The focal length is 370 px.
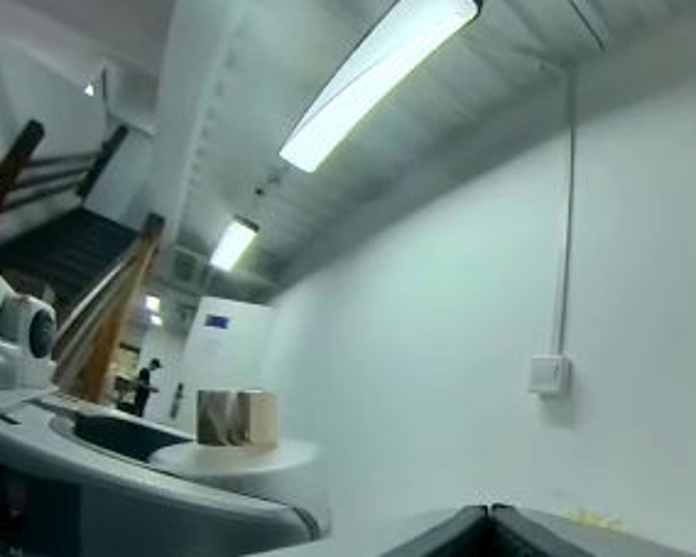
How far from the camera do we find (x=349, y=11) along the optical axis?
139.4 cm

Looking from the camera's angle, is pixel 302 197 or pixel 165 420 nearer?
pixel 302 197

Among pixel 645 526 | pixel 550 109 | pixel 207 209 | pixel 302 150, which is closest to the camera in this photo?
pixel 645 526

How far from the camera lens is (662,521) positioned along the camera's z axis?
0.396m

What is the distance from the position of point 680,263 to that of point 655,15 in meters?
1.038

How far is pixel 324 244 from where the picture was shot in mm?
2891

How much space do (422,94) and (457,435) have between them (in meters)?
1.448

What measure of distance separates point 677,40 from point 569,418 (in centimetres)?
121.2

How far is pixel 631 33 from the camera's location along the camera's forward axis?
96.0 cm

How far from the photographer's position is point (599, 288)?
71.7 centimetres

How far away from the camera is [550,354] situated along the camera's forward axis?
770 mm

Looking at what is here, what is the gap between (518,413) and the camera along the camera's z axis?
0.788 meters

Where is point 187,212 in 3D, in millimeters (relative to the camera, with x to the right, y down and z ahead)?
(-1431, -577, 3459)

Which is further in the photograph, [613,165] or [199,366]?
[199,366]

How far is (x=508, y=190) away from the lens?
119.1cm

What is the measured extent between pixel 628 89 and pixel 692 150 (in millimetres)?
391

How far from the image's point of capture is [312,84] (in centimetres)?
181.0

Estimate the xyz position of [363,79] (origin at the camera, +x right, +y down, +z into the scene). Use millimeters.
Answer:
(20, -679, 1253)

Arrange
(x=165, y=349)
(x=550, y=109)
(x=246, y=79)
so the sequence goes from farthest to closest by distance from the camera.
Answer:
(x=165, y=349)
(x=246, y=79)
(x=550, y=109)

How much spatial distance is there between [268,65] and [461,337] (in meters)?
1.578

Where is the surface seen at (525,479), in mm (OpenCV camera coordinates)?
(365, 455, 692)

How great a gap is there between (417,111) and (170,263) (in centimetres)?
350.8

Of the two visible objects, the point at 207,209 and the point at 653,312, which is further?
the point at 207,209
